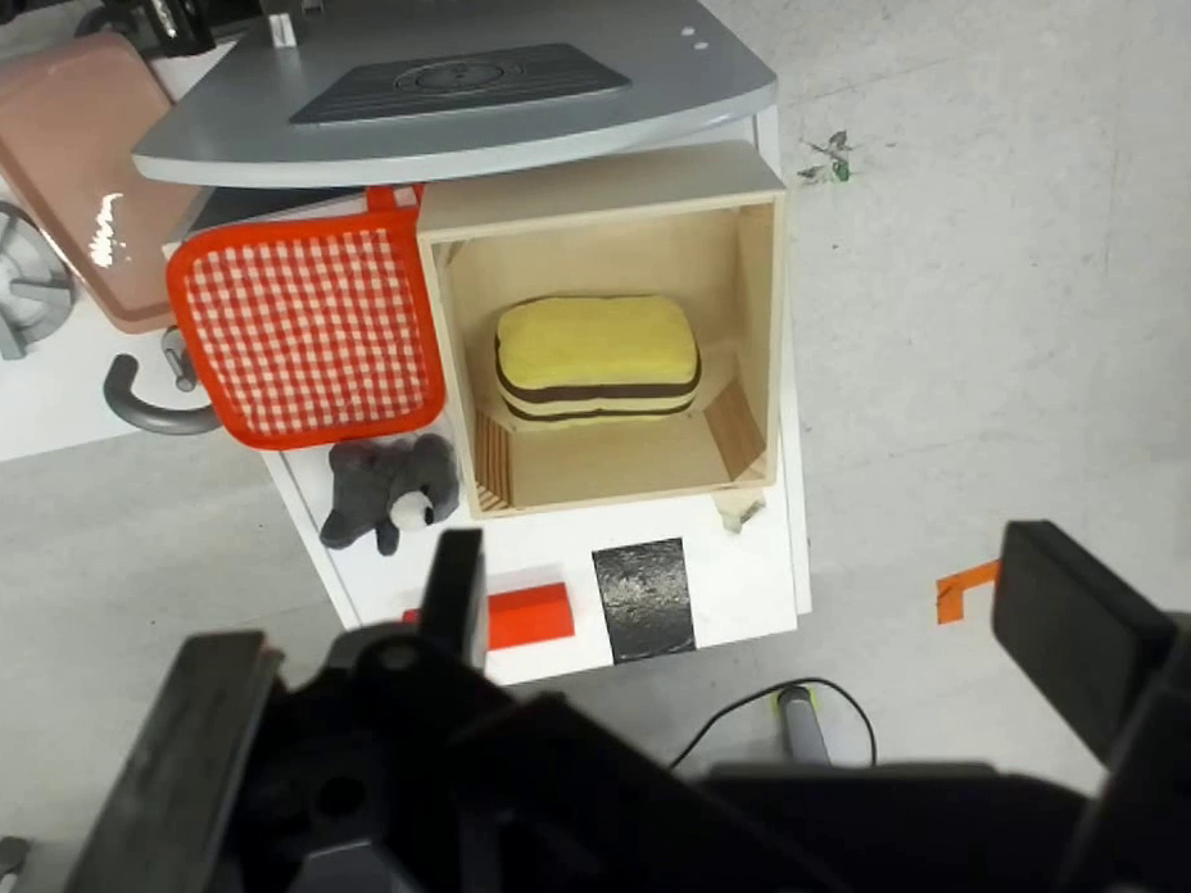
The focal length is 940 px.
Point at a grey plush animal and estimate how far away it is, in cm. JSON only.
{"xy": [392, 476], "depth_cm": 43.7}
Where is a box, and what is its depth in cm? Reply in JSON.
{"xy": [660, 239], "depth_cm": 39.5}
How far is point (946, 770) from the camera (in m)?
0.10
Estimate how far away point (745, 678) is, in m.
1.78
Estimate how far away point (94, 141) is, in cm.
72.0
